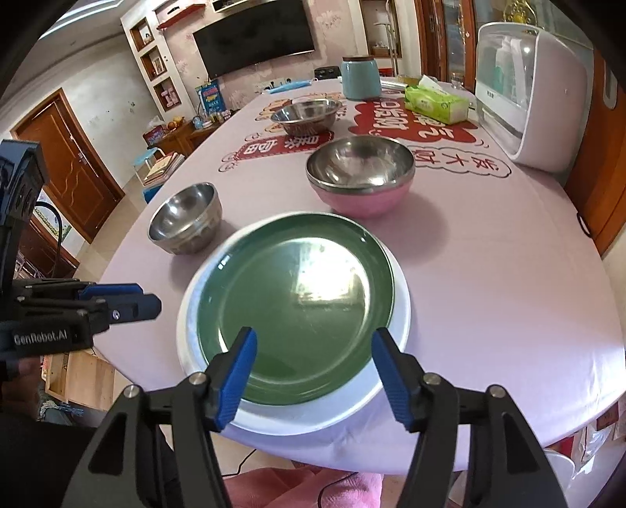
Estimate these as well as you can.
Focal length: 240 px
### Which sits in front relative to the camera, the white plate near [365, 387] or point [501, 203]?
the white plate near [365, 387]

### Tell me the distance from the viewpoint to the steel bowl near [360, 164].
27.0 centimetres

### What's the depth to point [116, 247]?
182.6 centimetres

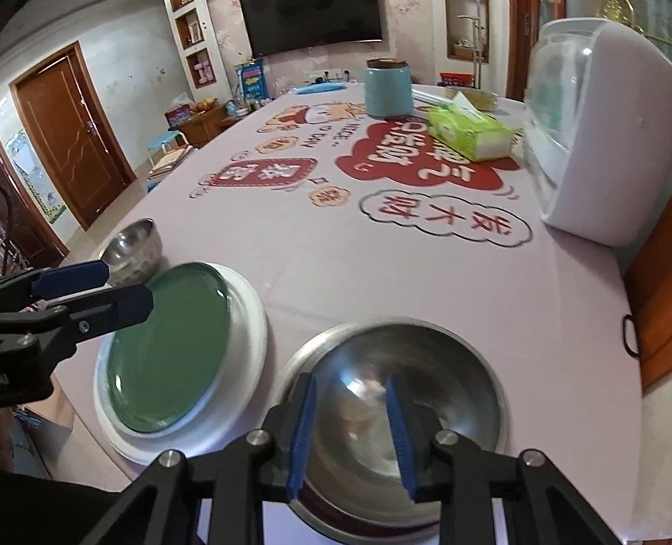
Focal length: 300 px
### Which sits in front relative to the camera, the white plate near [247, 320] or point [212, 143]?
the white plate near [247, 320]

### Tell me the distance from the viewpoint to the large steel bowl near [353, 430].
15.2 centimetres

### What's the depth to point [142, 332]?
25.5 centimetres

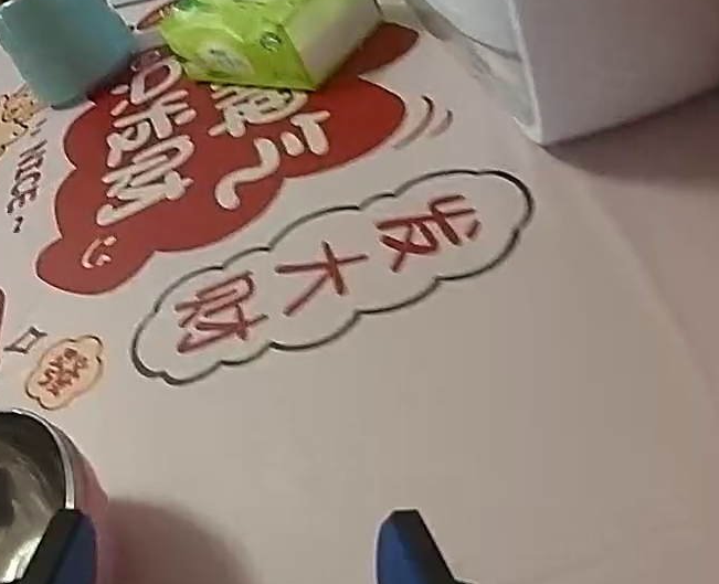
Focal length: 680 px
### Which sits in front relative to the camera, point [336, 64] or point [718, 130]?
point [718, 130]

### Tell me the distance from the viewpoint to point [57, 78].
55.6 centimetres

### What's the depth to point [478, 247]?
32.2 centimetres

